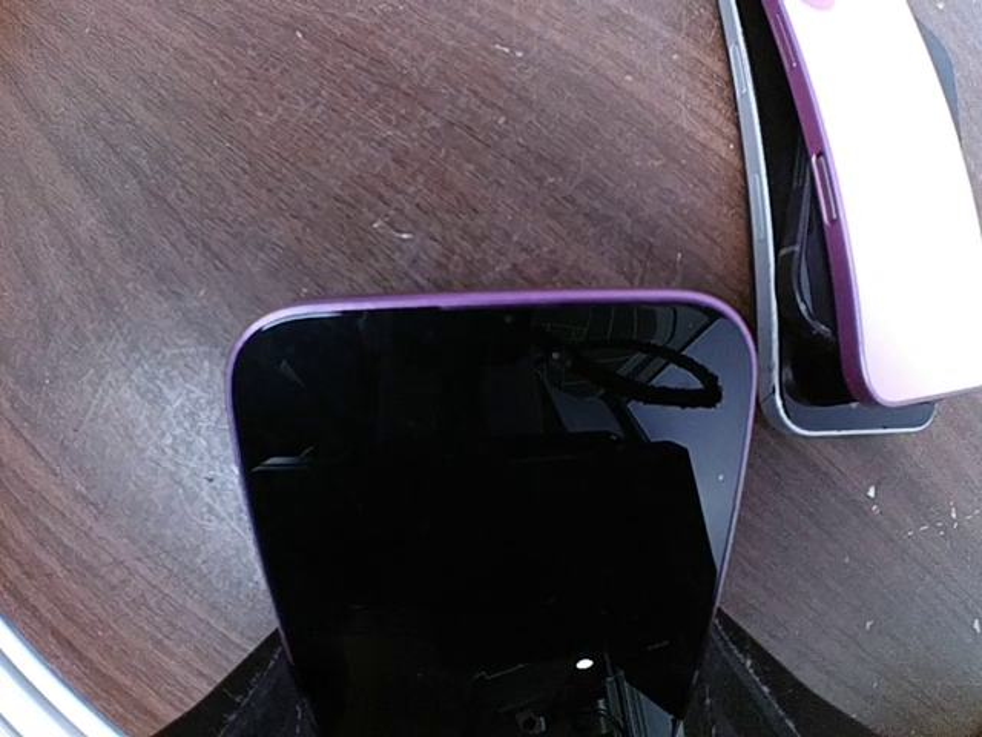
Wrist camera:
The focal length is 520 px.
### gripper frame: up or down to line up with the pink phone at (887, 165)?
Up.

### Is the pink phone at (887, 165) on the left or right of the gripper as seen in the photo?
right

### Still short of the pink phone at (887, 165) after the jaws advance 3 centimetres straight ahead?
Yes.

